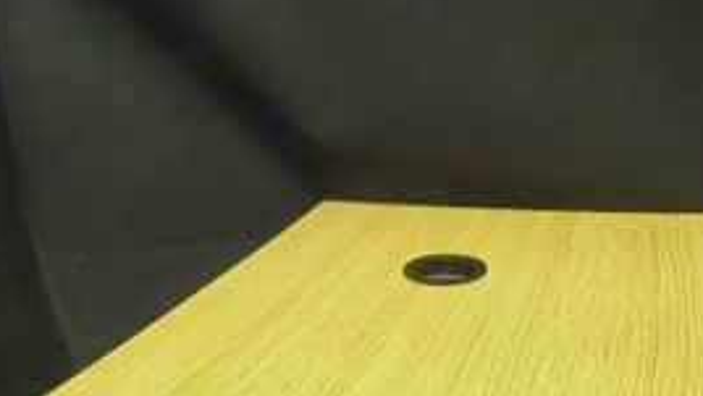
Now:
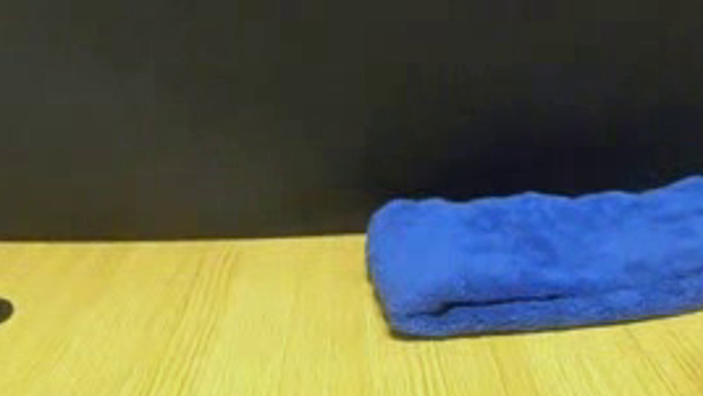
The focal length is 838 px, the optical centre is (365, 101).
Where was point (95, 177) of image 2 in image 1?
[558, 146]
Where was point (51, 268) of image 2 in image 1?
[506, 231]
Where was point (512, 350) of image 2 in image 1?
out of view
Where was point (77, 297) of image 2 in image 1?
[546, 257]
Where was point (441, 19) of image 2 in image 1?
out of view
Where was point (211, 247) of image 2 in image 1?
[662, 219]
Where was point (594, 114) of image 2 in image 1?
out of view
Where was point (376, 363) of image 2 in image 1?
out of view
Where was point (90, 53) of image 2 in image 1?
[570, 27]
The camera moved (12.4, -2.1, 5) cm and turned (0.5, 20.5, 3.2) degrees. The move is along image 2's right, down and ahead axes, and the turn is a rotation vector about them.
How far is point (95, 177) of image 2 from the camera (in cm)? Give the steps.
In image 1: (558, 146)
Lens distortion: too large to triangulate
Estimated depth ≈ 62.1 cm
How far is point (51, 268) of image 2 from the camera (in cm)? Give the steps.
In image 1: (506, 231)
Lens distortion: too large to triangulate
Estimated depth ≈ 58.6 cm
